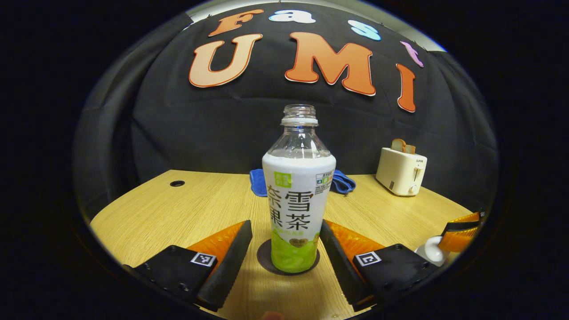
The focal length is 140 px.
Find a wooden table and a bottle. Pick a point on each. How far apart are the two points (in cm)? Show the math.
Wooden table: pixel (186, 209), depth ≈ 25.2 cm
Bottle: pixel (298, 209), depth ≈ 9.8 cm
Gap in the image plane ≈ 24.4 cm
Depth gap = 25.2 - 9.8 = 15.4 cm
Distance = √(gap in the image plane² + depth gap²) = √(24.4² + 15.4²) = 28.9 cm
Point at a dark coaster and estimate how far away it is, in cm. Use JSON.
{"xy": [264, 260], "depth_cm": 14.5}
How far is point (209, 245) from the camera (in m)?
0.089
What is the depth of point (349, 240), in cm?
9.8
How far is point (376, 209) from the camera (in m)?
0.282
